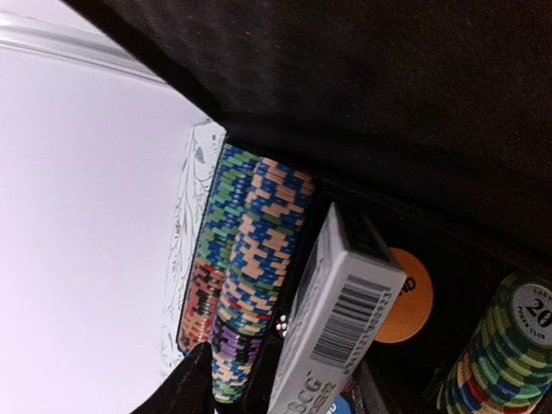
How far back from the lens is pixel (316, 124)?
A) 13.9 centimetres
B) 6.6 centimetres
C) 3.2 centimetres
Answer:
A
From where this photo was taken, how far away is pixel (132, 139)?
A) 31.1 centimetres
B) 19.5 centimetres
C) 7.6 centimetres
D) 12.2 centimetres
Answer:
A
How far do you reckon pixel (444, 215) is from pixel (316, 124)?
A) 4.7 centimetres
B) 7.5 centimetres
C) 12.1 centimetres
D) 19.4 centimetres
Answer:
B
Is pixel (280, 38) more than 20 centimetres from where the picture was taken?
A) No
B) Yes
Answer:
A
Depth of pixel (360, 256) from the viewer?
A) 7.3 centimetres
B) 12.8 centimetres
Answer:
A
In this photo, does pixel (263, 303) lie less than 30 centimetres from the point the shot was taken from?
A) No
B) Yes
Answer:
B
